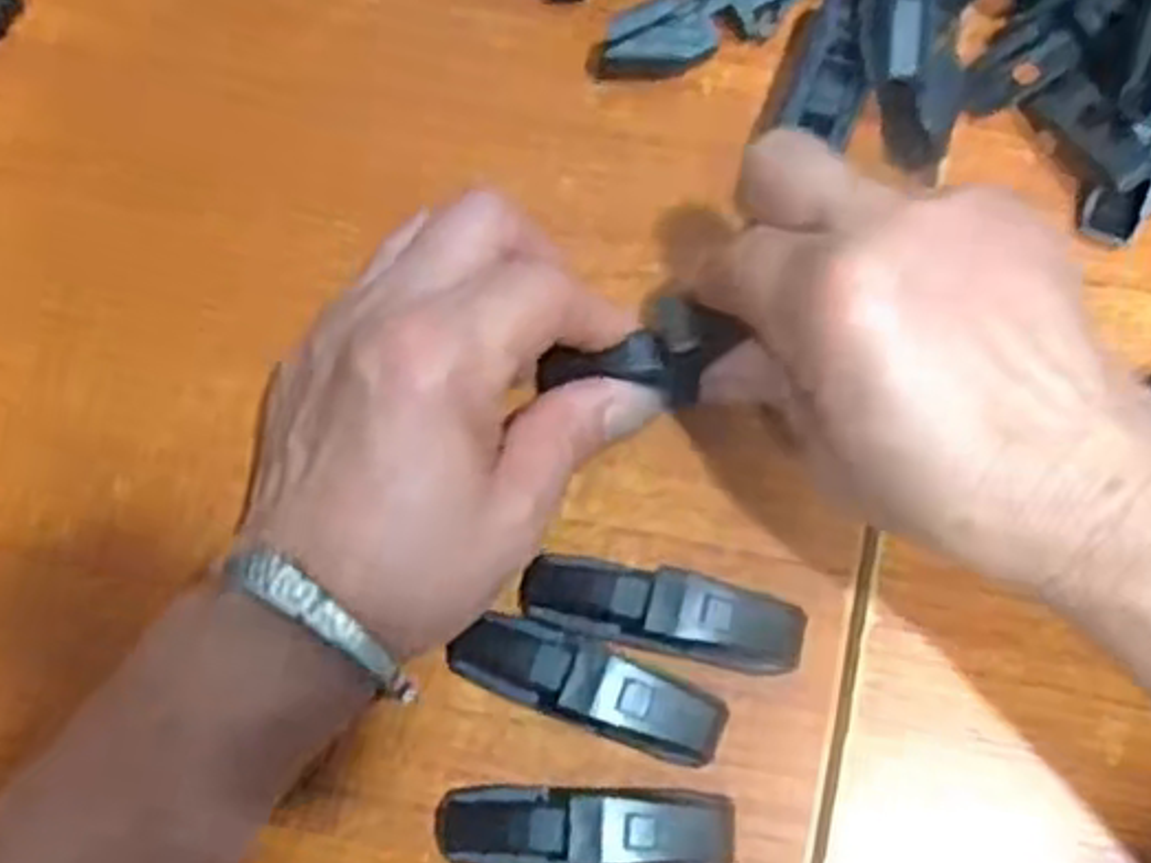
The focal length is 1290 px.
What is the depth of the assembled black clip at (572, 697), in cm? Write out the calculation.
Edges: (459, 637), (722, 737)
True span ≈ 7.5 cm
Span in pixels = sqrt((722 - 459)^2 + (737 - 637)^2) = 281 px
Distance from the camera = focal length * true span / span in pixels = 1290 * 7.5 / 281 = 34.4 cm
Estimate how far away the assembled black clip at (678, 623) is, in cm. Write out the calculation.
Edges: (524, 576), (802, 644)
True span ≈ 7.7 cm
Span in pixels = sqrt((802 - 524)^2 + (644 - 576)^2) = 286 px
Distance from the camera = focal length * true span / span in pixels = 1290 * 7.7 / 286 = 34.7 cm
